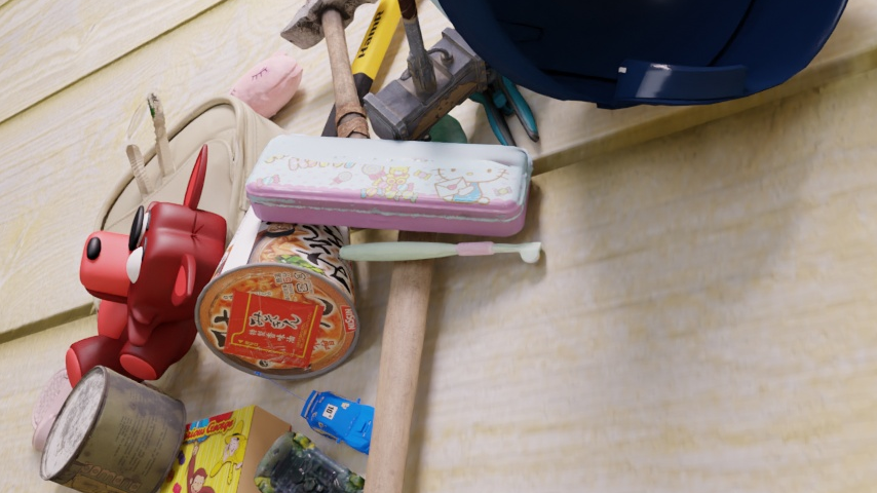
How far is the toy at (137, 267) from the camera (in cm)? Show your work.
Edges: (203, 145), (126, 377)
True size ≈ 20.8 cm
Apparent size = sqrt((203 - 126)^2 + (377 - 145)^2) = 244 px
Focal length ≈ 940 px
Distance = focal length * true size / apparent size = 940 * 20.8 / 244 = 80.1 cm
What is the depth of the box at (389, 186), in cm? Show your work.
Edges: (249, 173), (528, 193)
True size ≈ 21.1 cm
Apparent size = sqrt((528 - 249)^2 + (193 - 173)^2) = 280 px
Distance = focal length * true size / apparent size = 940 * 21.1 / 280 = 70.8 cm
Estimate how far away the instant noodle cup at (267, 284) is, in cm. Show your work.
Edges: (251, 209), (251, 374)
True size ≈ 13.2 cm
Apparent size = 374 - 209 = 165 px
Distance = focal length * true size / apparent size = 940 * 13.2 / 165 = 75.2 cm
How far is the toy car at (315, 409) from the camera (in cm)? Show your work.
Edges: (256, 373), (373, 421)
True size ≈ 9.0 cm
Apparent size = sqrt((373 - 256)^2 + (421 - 373)^2) = 126 px
Distance = focal length * true size / apparent size = 940 * 9.0 / 126 = 67.1 cm
